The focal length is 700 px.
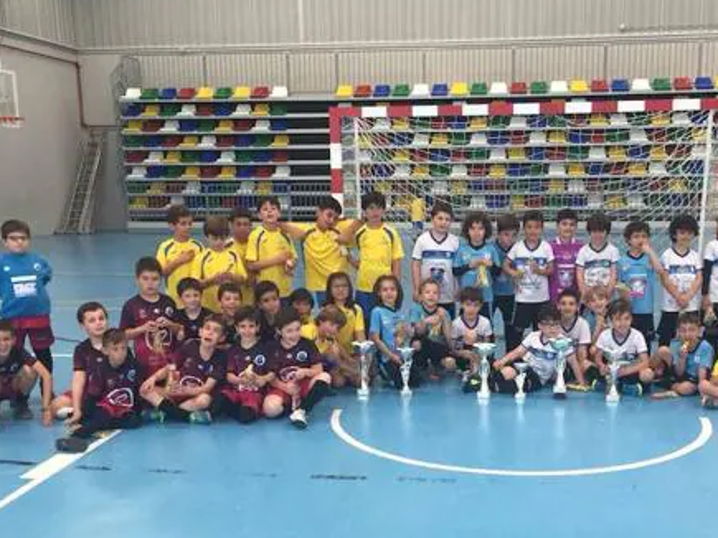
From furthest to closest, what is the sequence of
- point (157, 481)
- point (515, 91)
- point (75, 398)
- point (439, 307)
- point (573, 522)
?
point (515, 91), point (439, 307), point (75, 398), point (157, 481), point (573, 522)

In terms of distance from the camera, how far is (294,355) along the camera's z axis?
4.99 m

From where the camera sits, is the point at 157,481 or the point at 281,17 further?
the point at 281,17

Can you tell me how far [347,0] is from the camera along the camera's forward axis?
631 inches

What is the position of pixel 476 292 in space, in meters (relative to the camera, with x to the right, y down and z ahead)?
(0.92, 0.19, 5.40)

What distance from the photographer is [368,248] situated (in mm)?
5856

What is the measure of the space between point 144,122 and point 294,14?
4.33 meters

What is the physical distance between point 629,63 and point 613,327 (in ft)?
38.7

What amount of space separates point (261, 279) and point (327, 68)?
11460 mm

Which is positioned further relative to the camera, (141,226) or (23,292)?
(141,226)

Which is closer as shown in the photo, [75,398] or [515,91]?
[75,398]

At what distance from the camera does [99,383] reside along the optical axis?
4.80 meters

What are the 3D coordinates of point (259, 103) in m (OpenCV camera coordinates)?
(-2.25, -3.81, 16.37)

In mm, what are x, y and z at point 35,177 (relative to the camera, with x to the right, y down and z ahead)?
(-7249, -2061, 16481)

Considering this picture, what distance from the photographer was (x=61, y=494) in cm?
384

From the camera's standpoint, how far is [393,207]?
8.45 meters

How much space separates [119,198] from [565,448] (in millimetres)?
15823

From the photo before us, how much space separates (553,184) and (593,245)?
248 inches

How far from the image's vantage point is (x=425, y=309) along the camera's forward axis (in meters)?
5.54

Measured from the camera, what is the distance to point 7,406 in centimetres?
535

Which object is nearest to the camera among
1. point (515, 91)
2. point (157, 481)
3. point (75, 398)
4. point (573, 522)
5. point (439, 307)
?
point (573, 522)

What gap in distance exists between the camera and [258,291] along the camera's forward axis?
215 inches

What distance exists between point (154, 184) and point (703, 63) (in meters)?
12.8
